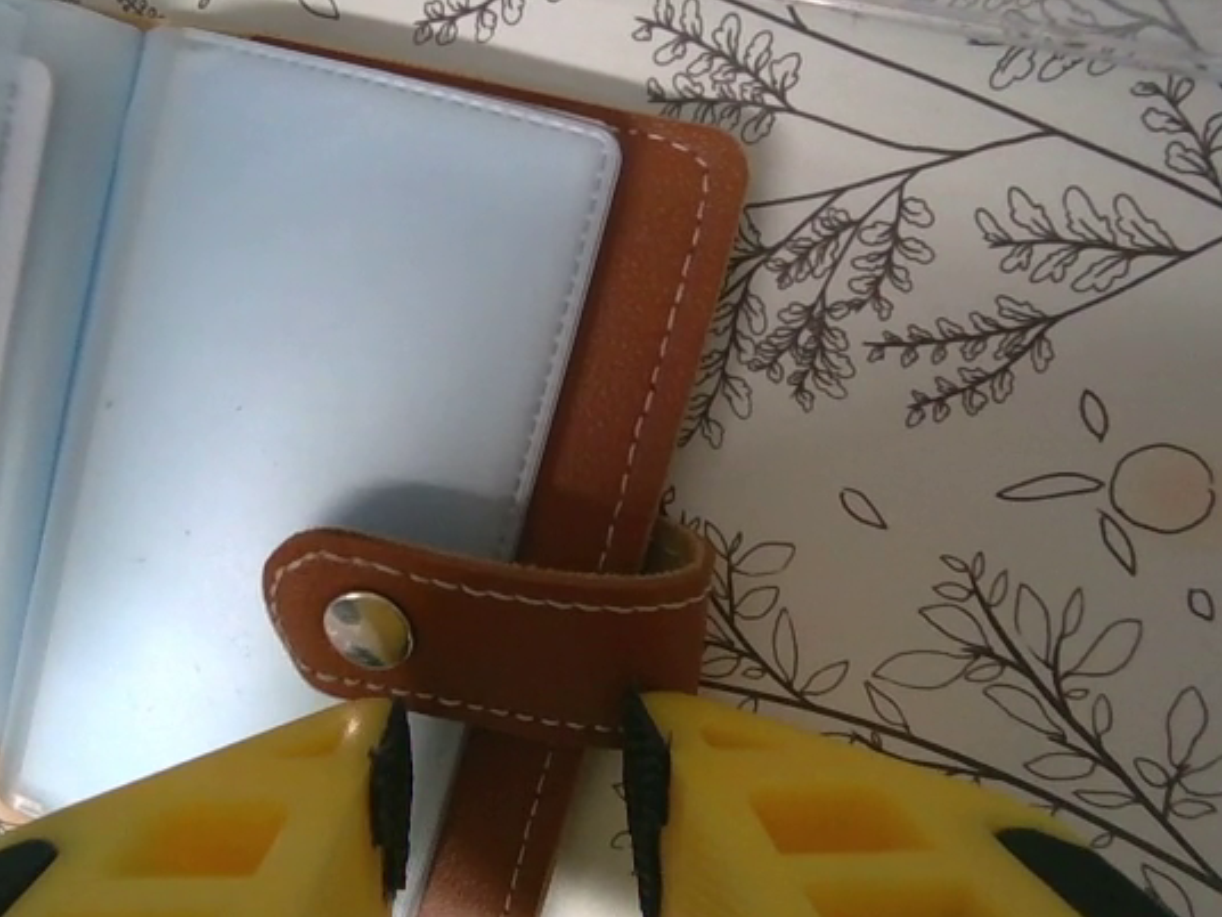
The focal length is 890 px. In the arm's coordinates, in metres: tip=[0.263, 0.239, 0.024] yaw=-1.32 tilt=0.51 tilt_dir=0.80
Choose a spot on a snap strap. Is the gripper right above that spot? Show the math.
Snap strap: pixel (502, 603)
Spot straight below the gripper: (519, 735)
Error right in the picture ≈ 0.000 m
Error up in the picture ≈ 0.016 m
Picture right, in the arm's axes = (cos(yaw), sin(yaw)) = (cos(-1.32), sin(-1.32)) = (0.248, -0.969)
Picture up, in the arm's axes = (-sin(yaw), cos(yaw)) = (0.969, 0.248)
Move = error right * picture right + error up * picture up = 0.000 * (0.248, -0.969) + 0.016 * (0.969, 0.248) = (0.016, 0.004) m
Goal = tip + move = (0.263, 0.239) + (0.016, 0.004) = (0.279, 0.243) m
Distance to move = sqrt(0.016^2 + 0.004^2) = 0.016 m
Lined up (within 0.02 m)? 0.016 < 0.02, so yes
